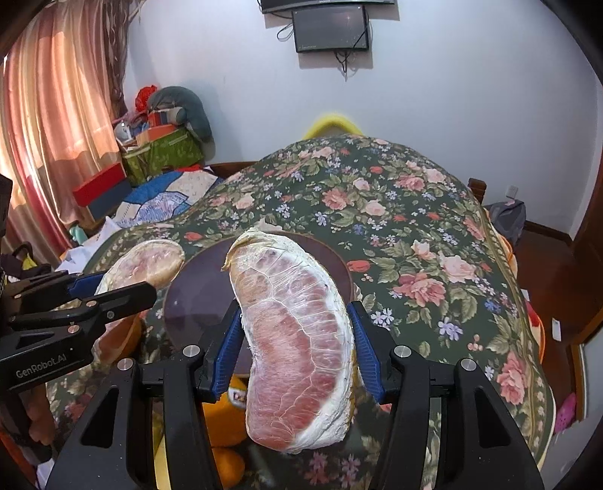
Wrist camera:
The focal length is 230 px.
Input: Which is the more faraway one, the spot at (337, 405) or the spot at (346, 443)?
1) the spot at (346, 443) 2) the spot at (337, 405)
Output: 1
Input: What's the spatial distance between the spot at (407, 207) and the spot at (117, 187)?
1) 485 centimeters 2) 117 centimeters 3) 57 centimeters 4) 238 centimeters
Output: 2
Input: What's the spatial distance between the spot at (337, 405) and the spot at (460, 250)?
1) 50 centimeters 2) 29 centimeters
Output: 2
Input: in the picture how much farther away the spot at (407, 207) is than the spot at (239, 242)
1) 24 centimeters 2) 42 centimeters
Output: 1
Input: Depth-wise, which is further back, the spot at (117, 187) or the spot at (460, 250)?
1) the spot at (460, 250) 2) the spot at (117, 187)
Output: 2
Input: Any idea how far the spot at (210, 392) is from the spot at (239, 242)?
1) 27 centimeters 2) 50 centimeters 3) 8 centimeters 4) 15 centimeters
Output: 3
